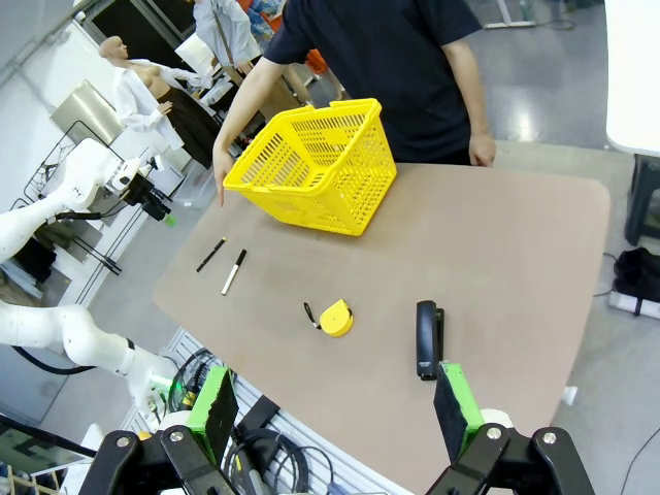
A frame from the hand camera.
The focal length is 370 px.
Input: Give me the depth of the stapler at pixel (428,338). Roughly is fine.
Output: The stapler at pixel (428,338) appears at a camera distance of 21 in.
Input: How do the spot at (523,178) and the spot at (253,54) compare, which is closer to the camera?
Output: Looking at the spot at (523,178) and the spot at (253,54), the camera sits closer to the spot at (523,178).
Input: Find out if the spot at (397,375) is farther than 10 in from the camera
Yes or no?
Output: yes
Input: If I'm looking through this camera, how far away is the spot at (134,359)? Roughly is fine.
Output: Seen from the camera, the spot at (134,359) lies at a depth of 38 in.
Input: how far away is the spot at (575,233) from the stapler at pixel (428,338)
Roughly is fine.
Output: The stapler at pixel (428,338) and the spot at (575,233) are 12 in apart.
Input: Work out how far the spot at (25,167) is from the camera's viewpoint. Roughly is fine.
Output: In this image, the depth of the spot at (25,167) is roughly 122 in.
Input: The spot at (575,233) is how far from the camera? Roughly is fine.
Output: The scene depth at the spot at (575,233) is 21 in.
Input: From this vantage point, how far off is the spot at (93,126)? Roughly is fine.
Output: The range from the camera to the spot at (93,126) is 140 in.
